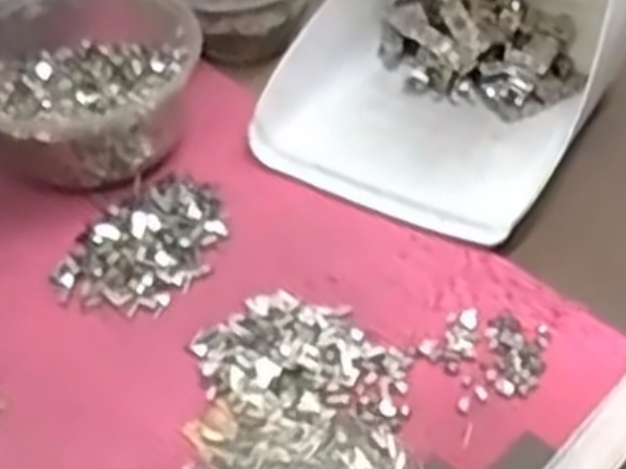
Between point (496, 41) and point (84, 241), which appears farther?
point (496, 41)

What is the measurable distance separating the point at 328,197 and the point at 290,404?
4.78 inches

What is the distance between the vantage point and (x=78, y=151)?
517mm

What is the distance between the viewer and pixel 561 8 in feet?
1.959

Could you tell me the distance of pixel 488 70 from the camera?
58.4cm

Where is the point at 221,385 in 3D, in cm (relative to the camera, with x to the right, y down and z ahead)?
(-3.7, 6.1, 46.4)

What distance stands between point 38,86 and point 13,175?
0.156ft

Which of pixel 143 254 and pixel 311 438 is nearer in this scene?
pixel 311 438

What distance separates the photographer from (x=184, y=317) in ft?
1.615

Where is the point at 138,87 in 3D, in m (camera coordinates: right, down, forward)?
(-0.085, -0.072, 0.556)

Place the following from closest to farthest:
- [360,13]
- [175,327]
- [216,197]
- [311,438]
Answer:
[311,438]
[175,327]
[216,197]
[360,13]

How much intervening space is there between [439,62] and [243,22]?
107mm

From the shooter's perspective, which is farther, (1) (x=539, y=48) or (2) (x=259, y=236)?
(1) (x=539, y=48)

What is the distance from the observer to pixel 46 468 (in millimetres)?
446

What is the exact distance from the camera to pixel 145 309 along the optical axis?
0.496 metres

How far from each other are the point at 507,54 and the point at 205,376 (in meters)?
0.244

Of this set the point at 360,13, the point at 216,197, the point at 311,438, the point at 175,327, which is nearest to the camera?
the point at 311,438

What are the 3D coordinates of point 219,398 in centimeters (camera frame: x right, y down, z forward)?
(-3.7, 6.6, 45.9)

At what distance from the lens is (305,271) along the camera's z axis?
1.656 feet

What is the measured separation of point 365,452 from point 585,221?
164 millimetres

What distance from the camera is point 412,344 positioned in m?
0.472

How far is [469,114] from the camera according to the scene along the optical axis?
0.577 m

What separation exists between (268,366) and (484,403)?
0.293 feet
